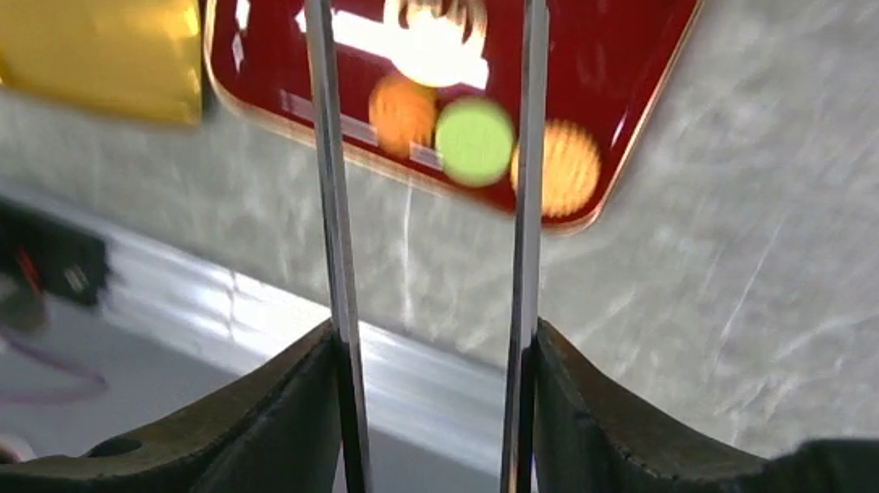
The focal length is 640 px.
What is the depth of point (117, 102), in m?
0.409
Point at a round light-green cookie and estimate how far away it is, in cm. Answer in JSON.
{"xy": [473, 128], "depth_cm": 34.9}
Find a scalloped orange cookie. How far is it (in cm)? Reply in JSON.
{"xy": [570, 152], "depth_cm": 33.9}
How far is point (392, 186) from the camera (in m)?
0.392
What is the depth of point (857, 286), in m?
0.350
